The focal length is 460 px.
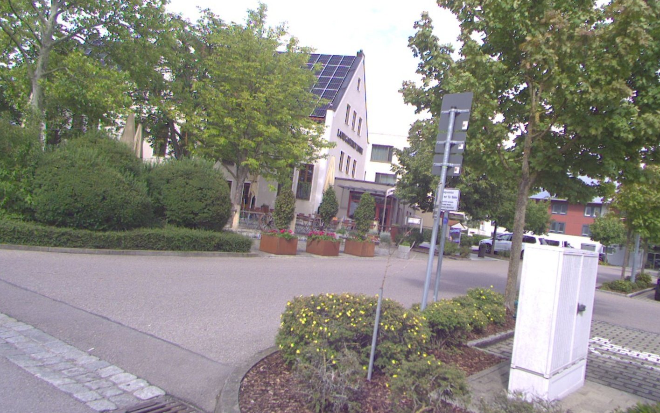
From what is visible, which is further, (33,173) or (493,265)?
(493,265)

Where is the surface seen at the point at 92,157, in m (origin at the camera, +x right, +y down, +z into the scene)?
(-4.84, -0.96, 10.06)

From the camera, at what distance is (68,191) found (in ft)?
31.2

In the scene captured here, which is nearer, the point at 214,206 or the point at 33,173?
the point at 33,173

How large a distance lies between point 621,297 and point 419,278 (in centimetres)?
666

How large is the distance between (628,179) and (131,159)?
10.3 metres

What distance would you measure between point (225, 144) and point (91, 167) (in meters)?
8.61

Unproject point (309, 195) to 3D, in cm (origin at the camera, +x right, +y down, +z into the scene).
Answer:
(-134, -75, 3248)

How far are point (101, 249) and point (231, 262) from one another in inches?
105

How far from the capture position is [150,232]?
10653 mm

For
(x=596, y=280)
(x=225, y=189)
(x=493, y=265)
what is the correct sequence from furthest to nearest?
(x=493, y=265) > (x=225, y=189) > (x=596, y=280)

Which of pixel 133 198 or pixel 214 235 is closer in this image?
pixel 133 198

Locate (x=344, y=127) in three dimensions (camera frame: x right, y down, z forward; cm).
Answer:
(119, -578, 3552)

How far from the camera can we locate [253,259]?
1213 cm

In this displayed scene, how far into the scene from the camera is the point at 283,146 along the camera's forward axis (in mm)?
18758

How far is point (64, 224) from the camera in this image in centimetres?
987

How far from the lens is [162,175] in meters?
11.9

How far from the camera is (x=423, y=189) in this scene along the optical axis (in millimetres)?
23436

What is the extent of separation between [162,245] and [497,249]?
2629 cm

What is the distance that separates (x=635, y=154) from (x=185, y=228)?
9.96 metres

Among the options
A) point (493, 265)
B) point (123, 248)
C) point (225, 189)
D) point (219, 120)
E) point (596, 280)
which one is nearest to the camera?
point (596, 280)

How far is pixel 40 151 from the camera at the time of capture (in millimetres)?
10014

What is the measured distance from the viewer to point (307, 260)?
1328 centimetres
